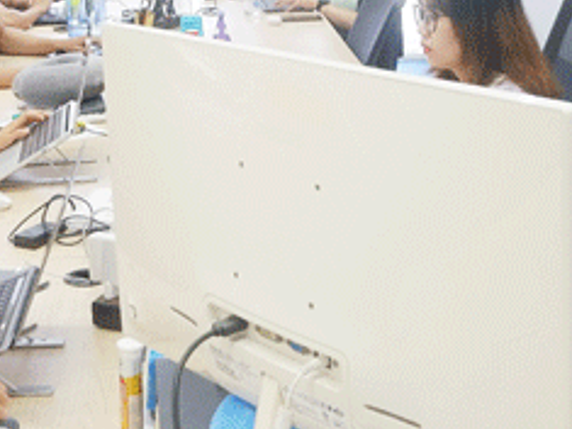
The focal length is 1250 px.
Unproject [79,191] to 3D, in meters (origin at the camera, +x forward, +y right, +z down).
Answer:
(2.71, -0.45, -0.05)

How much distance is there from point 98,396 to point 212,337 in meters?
0.57

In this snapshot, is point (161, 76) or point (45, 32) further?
point (45, 32)

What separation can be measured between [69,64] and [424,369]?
2.56m

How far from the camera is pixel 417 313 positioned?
975 millimetres

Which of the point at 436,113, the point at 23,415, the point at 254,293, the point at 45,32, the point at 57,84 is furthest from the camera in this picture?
the point at 45,32

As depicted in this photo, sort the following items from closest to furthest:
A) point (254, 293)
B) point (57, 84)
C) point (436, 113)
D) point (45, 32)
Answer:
point (436, 113) → point (254, 293) → point (57, 84) → point (45, 32)

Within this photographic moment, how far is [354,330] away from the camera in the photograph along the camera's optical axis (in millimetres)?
1035

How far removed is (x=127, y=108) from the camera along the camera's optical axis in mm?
1275

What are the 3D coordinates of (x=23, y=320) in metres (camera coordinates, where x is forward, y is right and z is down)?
(1.78, -0.38, 0.15)

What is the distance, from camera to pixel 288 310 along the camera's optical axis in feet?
3.59

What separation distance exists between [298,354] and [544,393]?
271mm

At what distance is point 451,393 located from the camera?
3.20 ft

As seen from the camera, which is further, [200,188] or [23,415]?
[23,415]

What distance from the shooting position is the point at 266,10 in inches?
215

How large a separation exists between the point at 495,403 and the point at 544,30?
7344 millimetres

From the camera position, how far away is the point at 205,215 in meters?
1.17

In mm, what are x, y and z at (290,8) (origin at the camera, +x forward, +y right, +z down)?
(5431, 21, -902)

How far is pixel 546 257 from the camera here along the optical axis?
862 mm

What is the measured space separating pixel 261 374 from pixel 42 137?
5.44 ft

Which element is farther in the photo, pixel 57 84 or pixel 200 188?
pixel 57 84

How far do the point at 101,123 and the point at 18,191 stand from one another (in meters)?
0.64

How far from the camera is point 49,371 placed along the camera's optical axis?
5.89ft
